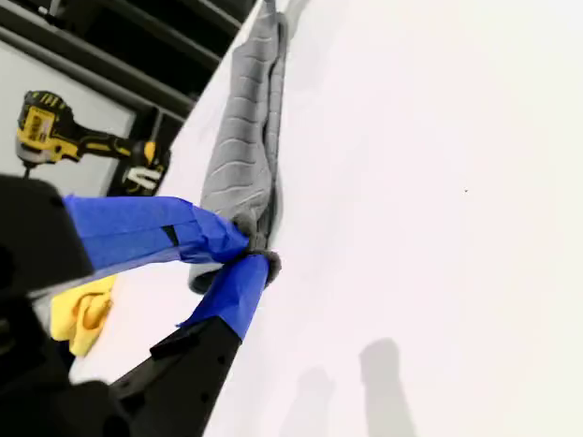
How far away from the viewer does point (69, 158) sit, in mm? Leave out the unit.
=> 568
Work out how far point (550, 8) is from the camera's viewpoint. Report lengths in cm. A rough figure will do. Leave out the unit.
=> 16
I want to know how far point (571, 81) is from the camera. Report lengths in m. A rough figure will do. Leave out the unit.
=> 0.15
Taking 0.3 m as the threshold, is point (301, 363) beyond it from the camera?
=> No
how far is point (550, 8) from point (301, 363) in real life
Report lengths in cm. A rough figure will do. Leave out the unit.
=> 19
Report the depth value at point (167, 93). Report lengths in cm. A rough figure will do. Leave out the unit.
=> 129
